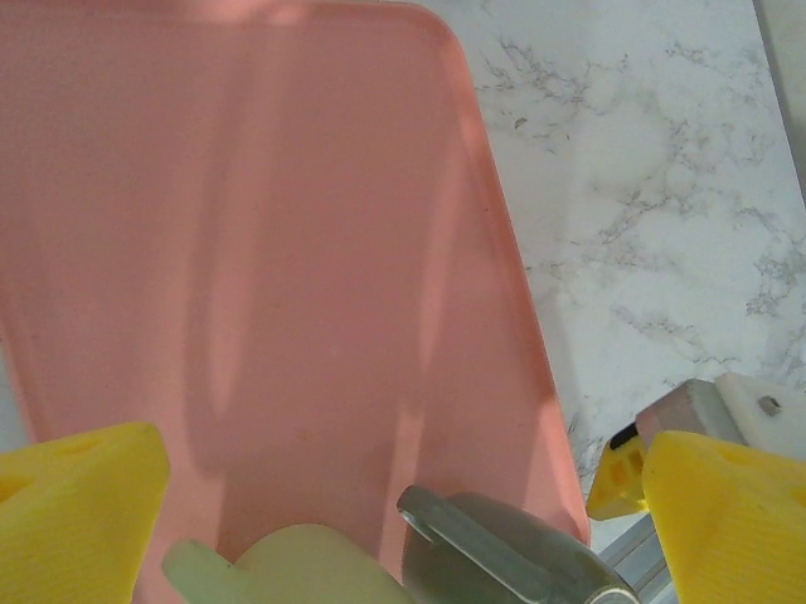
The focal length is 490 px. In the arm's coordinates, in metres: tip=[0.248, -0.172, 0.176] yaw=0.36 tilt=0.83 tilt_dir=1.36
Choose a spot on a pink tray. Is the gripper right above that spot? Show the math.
Pink tray: at (258, 251)
Spot straight below the gripper: (234, 405)
Offset right in the image ≈ 0.006 m
Offset up in the image ≈ 0.077 m
Image right, in the arm's axes = (cos(yaw), sin(yaw)) = (cos(0.36), sin(0.36)) = (0.936, 0.352)
Image up, in the arm's axes = (-sin(yaw), cos(yaw)) = (-0.352, 0.936)
Move = offset right × image right + offset up × image up = 0.006 × (0.936, 0.352) + 0.077 × (-0.352, 0.936) = (-0.021, 0.074) m
Goal = tip + move = (0.248, -0.172) + (-0.021, 0.074) = (0.227, -0.098) m
Length of the move = √((-0.021)² + 0.074²) = 0.077 m
Lined up (within 0.02 m)? 0.077 ≥ 0.02, so no
